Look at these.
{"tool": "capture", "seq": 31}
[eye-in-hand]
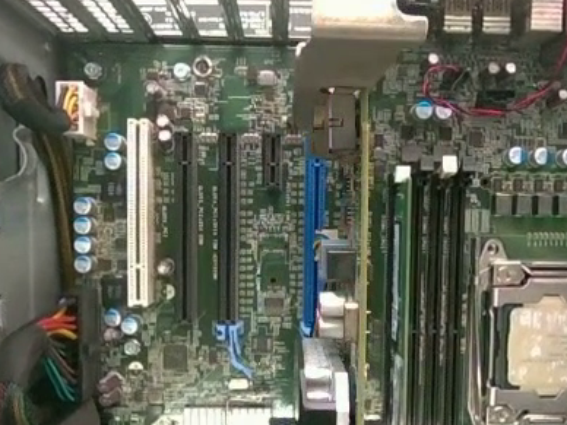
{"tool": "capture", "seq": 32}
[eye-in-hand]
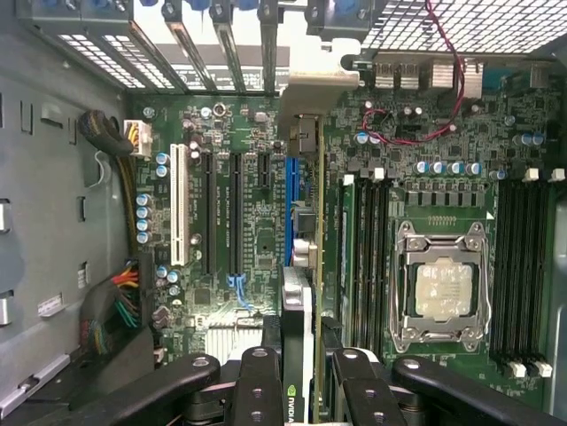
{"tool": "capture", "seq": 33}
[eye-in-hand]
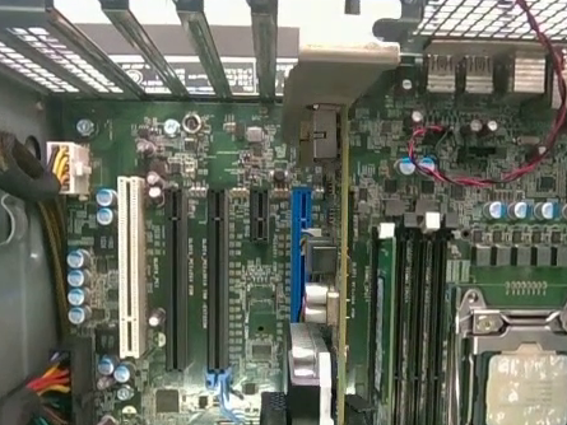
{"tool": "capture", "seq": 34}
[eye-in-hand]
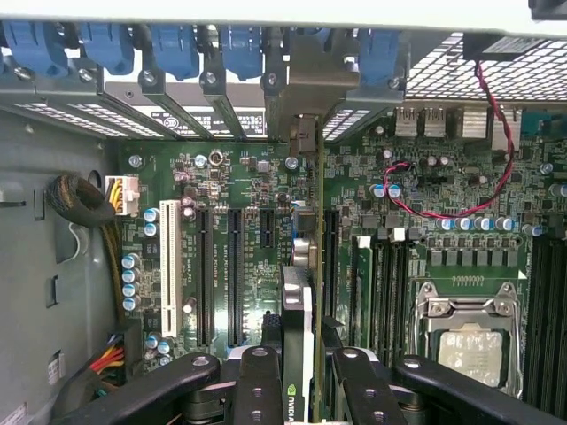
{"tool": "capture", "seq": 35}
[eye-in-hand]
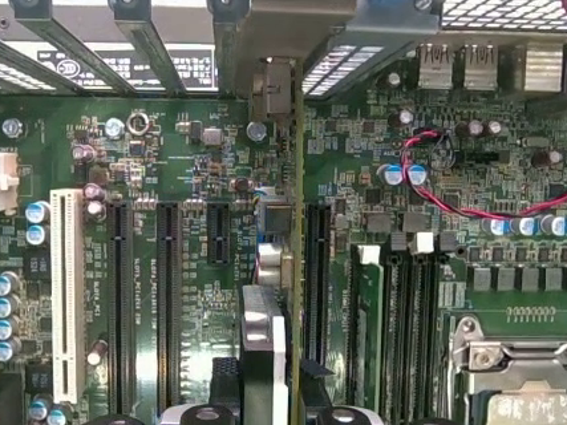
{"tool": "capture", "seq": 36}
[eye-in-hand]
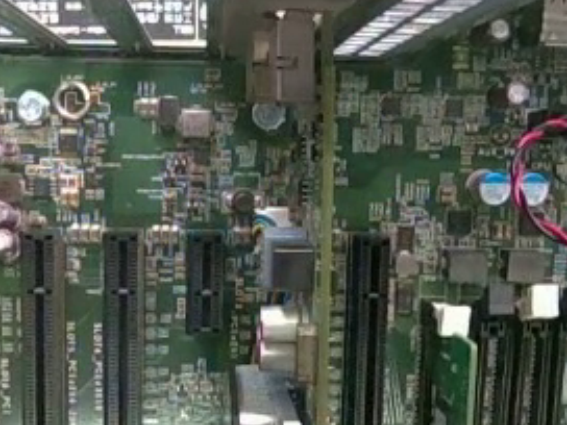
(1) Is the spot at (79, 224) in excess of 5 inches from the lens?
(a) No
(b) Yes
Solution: (b)
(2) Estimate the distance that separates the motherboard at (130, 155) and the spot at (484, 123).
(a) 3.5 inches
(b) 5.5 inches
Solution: (a)
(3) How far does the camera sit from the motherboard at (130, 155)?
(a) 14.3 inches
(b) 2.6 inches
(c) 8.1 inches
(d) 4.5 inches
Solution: (c)
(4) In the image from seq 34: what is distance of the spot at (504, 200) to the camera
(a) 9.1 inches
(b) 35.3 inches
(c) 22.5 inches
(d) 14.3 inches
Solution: (a)
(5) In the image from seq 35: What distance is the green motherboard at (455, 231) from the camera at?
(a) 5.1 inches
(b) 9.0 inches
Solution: (b)
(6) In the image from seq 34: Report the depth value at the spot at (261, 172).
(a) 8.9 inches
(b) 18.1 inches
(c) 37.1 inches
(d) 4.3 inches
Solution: (a)
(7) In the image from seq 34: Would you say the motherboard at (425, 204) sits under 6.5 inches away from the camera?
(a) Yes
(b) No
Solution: (b)
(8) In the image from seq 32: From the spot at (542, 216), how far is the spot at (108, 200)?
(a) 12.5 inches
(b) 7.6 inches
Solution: (a)
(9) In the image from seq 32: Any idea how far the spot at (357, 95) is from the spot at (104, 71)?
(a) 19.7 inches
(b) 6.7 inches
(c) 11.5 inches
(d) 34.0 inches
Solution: (b)
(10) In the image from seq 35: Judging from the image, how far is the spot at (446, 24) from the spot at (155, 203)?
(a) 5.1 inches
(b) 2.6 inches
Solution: (a)
